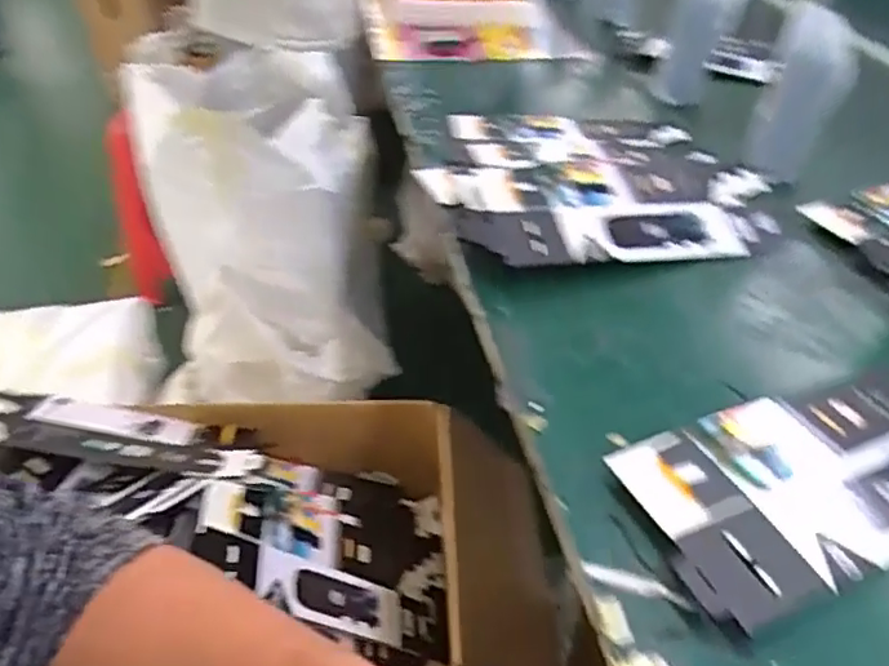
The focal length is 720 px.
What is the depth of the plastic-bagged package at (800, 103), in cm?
98.5
